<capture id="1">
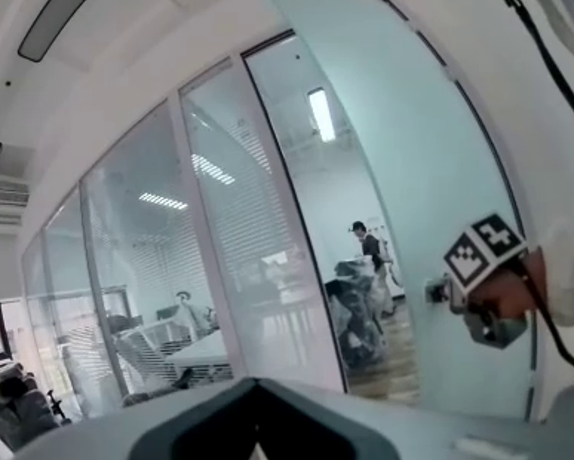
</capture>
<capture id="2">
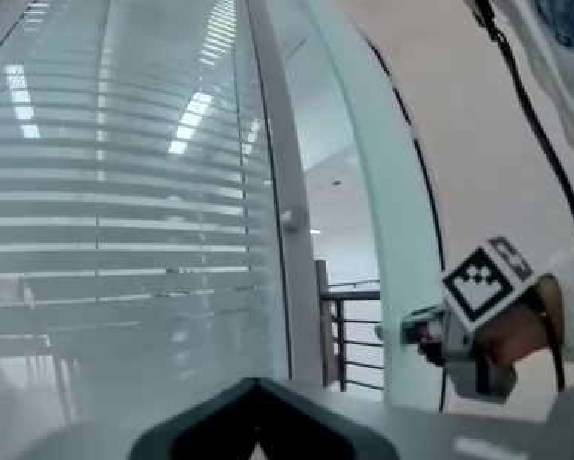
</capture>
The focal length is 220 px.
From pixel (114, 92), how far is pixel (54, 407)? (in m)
0.27
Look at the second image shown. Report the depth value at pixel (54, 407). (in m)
0.07
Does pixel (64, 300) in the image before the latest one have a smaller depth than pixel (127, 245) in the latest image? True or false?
False
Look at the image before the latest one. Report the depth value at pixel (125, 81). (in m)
1.23
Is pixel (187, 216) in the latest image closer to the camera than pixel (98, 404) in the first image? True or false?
True
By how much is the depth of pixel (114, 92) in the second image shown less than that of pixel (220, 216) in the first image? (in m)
0.80
